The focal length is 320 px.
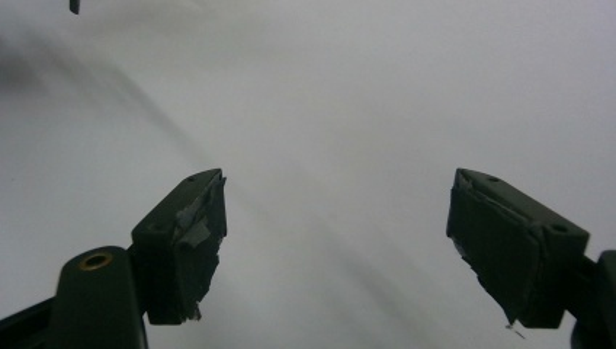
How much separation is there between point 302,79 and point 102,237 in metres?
0.164

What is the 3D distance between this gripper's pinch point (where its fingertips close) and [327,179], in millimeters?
75

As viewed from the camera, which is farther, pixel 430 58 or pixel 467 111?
pixel 430 58

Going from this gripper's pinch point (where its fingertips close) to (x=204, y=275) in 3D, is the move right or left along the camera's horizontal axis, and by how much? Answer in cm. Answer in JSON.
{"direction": "left", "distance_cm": 3.5}

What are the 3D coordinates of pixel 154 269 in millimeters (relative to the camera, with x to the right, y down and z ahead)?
(-32, 20, 67)

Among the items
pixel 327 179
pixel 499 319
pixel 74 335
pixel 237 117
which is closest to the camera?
pixel 74 335

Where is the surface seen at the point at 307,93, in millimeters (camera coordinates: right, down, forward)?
(0, -57, 223)

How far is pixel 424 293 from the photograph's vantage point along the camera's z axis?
152 millimetres

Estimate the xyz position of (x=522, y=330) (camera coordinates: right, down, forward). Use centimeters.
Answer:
(9.6, 7.0, 14.1)

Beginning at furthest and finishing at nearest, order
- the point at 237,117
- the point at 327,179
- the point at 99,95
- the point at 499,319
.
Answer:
1. the point at 99,95
2. the point at 237,117
3. the point at 327,179
4. the point at 499,319

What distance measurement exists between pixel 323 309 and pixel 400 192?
0.076 m

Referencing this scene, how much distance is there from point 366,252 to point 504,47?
0.615 feet

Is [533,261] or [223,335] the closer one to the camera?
[533,261]

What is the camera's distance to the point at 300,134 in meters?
0.206

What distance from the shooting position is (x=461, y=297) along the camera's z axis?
0.490ft

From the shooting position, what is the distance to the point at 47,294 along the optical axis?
6.59 inches

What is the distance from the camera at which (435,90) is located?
0.215 metres

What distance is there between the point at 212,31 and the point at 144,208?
0.165 meters

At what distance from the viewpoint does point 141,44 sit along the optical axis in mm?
269

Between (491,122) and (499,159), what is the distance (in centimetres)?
2.7

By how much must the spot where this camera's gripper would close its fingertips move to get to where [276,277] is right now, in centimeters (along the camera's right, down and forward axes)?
(-2.5, 4.6, 4.9)

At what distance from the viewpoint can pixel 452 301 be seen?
149 mm

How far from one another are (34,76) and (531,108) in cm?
37.5

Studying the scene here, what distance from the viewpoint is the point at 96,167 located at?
206 mm

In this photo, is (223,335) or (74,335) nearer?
(74,335)

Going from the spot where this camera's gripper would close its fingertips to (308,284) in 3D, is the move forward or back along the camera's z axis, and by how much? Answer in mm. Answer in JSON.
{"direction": "forward", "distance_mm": 46}

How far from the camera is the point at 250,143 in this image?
206 millimetres
